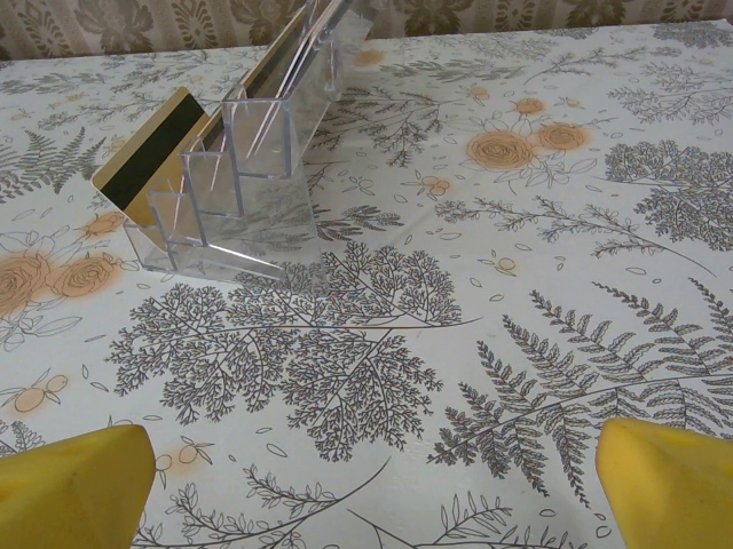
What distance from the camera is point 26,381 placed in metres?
0.189

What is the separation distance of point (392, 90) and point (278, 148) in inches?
7.77

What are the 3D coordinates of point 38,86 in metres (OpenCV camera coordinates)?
(-0.277, -0.157, 0.369)

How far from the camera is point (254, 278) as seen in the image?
21.8cm

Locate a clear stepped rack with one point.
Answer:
(246, 189)

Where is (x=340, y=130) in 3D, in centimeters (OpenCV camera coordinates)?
(-1.9, -9.5, 29.7)

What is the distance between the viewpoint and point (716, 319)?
7.36 inches

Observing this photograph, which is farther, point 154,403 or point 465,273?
point 465,273

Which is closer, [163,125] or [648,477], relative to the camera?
[648,477]

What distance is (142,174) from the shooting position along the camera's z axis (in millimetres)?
212

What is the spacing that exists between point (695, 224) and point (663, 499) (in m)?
0.198

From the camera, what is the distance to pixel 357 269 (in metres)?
0.218

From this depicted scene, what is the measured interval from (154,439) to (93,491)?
0.341ft

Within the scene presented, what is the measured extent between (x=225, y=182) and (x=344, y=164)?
4.40 inches

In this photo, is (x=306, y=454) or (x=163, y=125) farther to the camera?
(x=163, y=125)

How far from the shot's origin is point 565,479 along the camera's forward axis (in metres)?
0.151

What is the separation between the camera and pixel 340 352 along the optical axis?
18.9cm

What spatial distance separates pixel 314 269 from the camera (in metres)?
0.214
